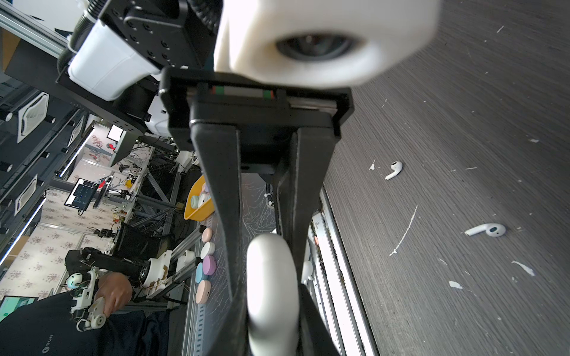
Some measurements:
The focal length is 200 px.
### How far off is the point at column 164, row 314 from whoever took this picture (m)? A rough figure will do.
roughly 0.86 metres

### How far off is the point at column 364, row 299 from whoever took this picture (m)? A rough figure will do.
roughly 0.29 metres

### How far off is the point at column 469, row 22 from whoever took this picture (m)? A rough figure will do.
roughly 0.32 metres

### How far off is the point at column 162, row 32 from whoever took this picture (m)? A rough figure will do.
roughly 0.15 metres

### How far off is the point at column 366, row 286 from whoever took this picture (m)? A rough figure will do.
roughly 0.30 metres

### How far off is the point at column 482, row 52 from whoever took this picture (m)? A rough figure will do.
roughly 0.29 metres

